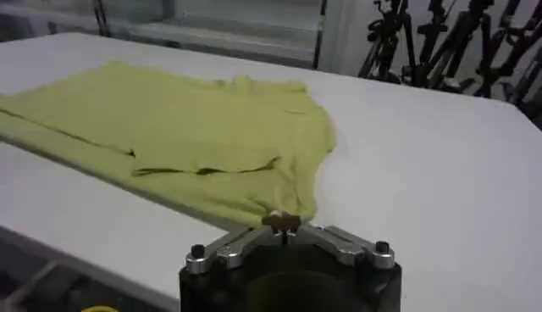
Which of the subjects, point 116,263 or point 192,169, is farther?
point 192,169

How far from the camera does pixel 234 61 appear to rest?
0.70 metres

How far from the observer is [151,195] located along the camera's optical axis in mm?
290

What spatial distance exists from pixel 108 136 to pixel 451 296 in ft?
1.36

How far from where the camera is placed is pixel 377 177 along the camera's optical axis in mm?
340

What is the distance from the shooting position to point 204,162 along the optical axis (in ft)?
1.07

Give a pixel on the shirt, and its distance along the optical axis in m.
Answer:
[170, 119], 0.420 m

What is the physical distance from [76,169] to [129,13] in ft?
4.23

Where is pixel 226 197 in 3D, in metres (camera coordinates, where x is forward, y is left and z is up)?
(0.274, 0.047, -0.035)

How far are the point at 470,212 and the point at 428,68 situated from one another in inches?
39.49

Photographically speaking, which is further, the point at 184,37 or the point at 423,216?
the point at 184,37

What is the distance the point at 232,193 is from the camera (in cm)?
27.8

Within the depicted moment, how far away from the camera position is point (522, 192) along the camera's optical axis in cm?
33.3

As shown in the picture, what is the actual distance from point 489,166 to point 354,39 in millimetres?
1252

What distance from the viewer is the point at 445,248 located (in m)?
0.26

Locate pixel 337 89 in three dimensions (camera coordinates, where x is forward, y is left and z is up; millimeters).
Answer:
(580, -131, 149)

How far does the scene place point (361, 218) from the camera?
0.28 meters
